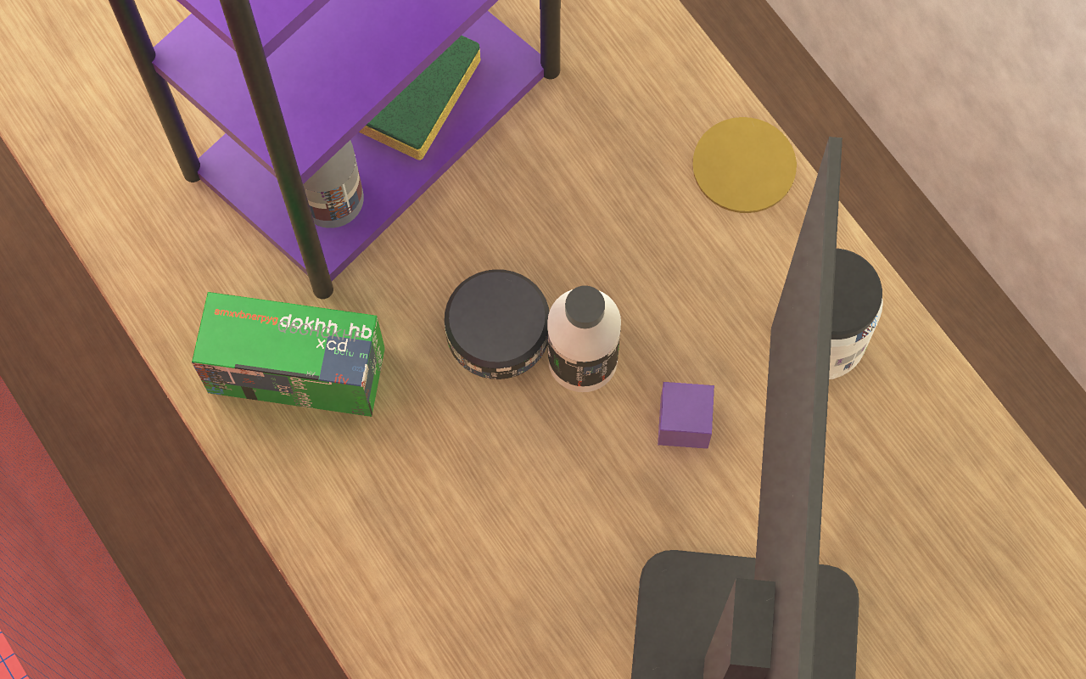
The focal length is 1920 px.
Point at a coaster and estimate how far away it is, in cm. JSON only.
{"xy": [744, 165], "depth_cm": 161.7}
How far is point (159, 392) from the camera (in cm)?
220.7
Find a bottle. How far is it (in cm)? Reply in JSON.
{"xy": [584, 339], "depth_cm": 146.2}
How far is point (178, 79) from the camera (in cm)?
142.1
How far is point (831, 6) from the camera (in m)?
2.222
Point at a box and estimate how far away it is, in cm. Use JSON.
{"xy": [289, 354], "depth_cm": 148.5}
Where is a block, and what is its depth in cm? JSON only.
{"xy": [685, 415], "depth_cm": 150.4}
